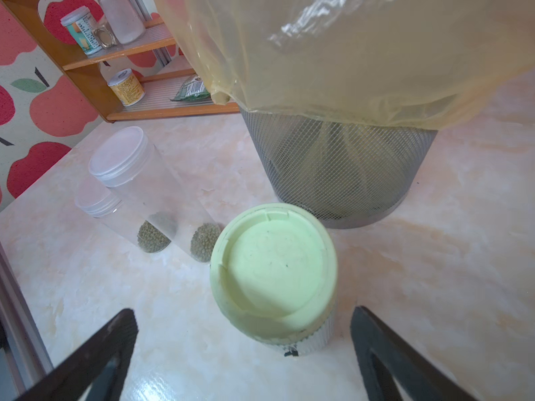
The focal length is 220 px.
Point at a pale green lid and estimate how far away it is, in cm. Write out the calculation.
Position in the image: (273, 262)
Edge pixels: (210, 273), (336, 273)
Size in the image = 336 - 210 = 126 px
Physical size ~ 7.1 cm
Depth = focal length * physical size / size in the image = 220 * 7.1 / 126 = 12.4 cm
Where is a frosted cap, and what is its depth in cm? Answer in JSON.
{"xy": [95, 199], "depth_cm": 26.0}
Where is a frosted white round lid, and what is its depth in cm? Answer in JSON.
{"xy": [119, 159], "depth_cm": 18.2}
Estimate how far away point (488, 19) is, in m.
0.084
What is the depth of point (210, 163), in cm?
42.3
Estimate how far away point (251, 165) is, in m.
0.387
